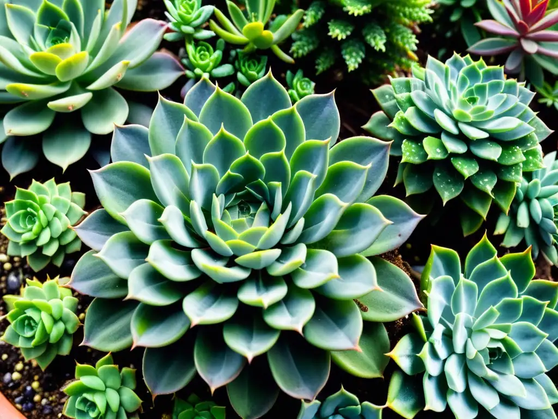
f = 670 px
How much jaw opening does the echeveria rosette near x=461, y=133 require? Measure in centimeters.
9.5 centimeters

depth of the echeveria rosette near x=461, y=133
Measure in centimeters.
39.1 centimeters

